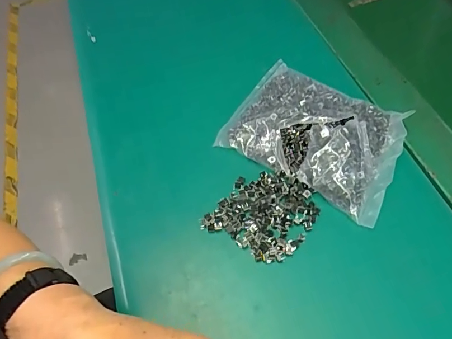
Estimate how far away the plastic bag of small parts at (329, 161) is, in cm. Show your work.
Endpoints: (233, 113), (394, 176)
Physical size: about 17.1 cm
Size in the image = sqrt((394 - 233)^2 + (176 - 113)^2) = 173 px
Focal length: about 380 px
Distance = focal length * physical size / size in the image = 380 * 17.1 / 173 = 37.6 cm
